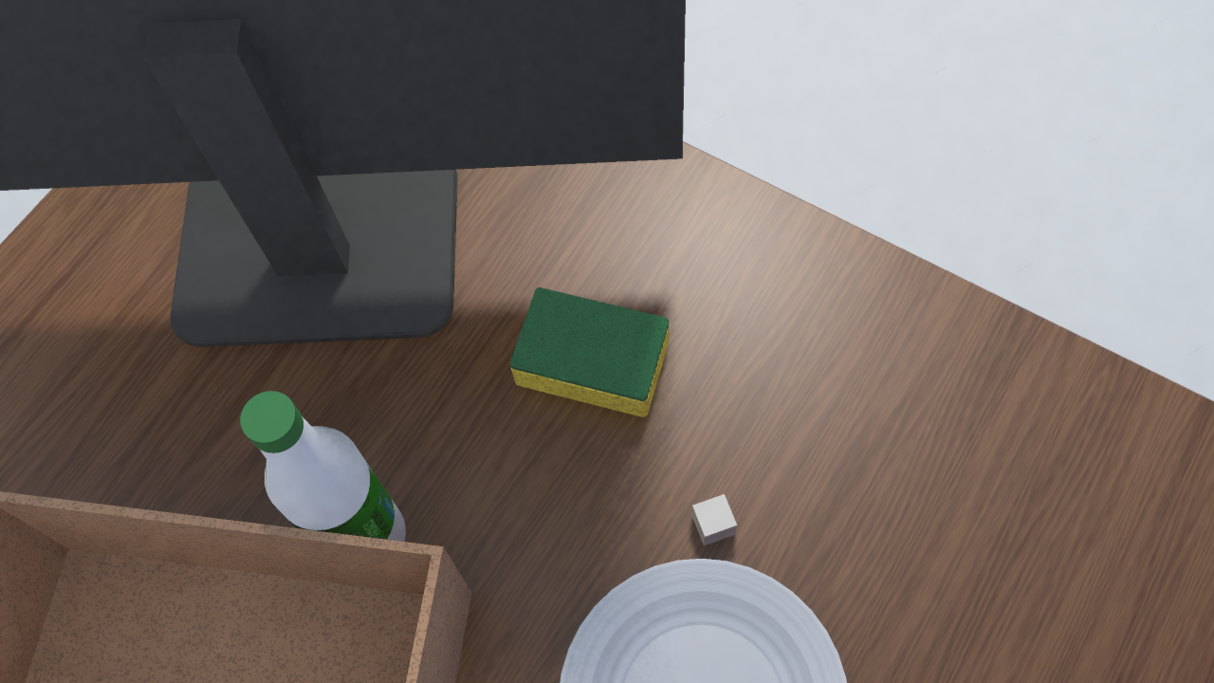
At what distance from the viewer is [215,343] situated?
3.054 ft

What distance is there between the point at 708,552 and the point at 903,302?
0.812 feet

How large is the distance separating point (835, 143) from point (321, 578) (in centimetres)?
114.5

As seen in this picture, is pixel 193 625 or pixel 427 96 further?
pixel 193 625

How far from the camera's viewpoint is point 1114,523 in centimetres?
84.7

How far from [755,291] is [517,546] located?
26.7cm

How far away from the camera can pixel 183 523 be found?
0.752 metres

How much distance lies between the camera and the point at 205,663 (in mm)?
832

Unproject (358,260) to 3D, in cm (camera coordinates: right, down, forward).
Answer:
(-19.5, -6.4, 95.2)

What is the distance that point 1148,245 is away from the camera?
5.448ft

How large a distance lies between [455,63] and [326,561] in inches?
13.01

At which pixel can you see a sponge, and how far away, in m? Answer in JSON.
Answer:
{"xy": [590, 351], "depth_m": 0.879}

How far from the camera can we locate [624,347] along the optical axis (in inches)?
34.62

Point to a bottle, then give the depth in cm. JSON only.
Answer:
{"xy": [318, 473], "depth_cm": 70.8}

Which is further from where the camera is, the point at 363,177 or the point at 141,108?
the point at 363,177

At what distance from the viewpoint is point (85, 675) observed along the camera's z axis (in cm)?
83.2

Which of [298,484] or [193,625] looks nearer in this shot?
[298,484]

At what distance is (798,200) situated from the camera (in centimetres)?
96.9

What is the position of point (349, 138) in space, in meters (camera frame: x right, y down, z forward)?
(-0.176, -0.138, 0.830)
